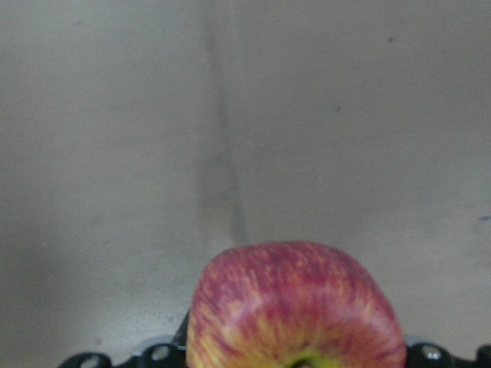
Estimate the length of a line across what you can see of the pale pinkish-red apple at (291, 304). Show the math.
Physical span ≈ 6.3 cm
Edges: (192, 304), (389, 304)
Span in the image = 389 - 192 = 197 px
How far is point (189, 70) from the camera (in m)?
0.231
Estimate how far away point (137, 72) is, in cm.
22.9
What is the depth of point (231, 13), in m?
0.232
